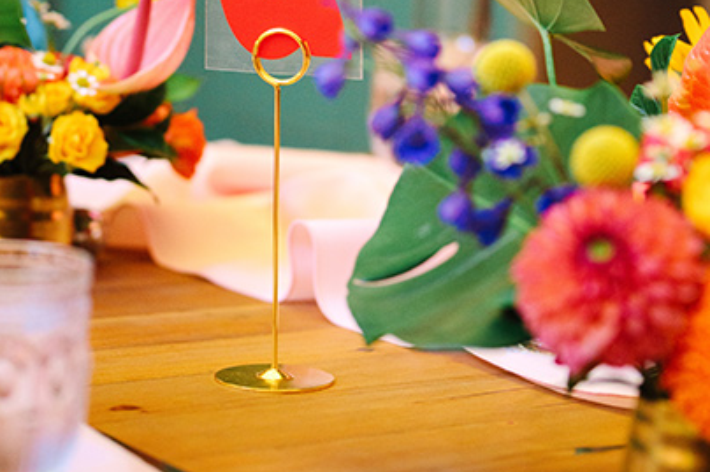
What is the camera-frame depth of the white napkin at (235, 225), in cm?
200.9
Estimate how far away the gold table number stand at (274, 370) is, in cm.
165.7
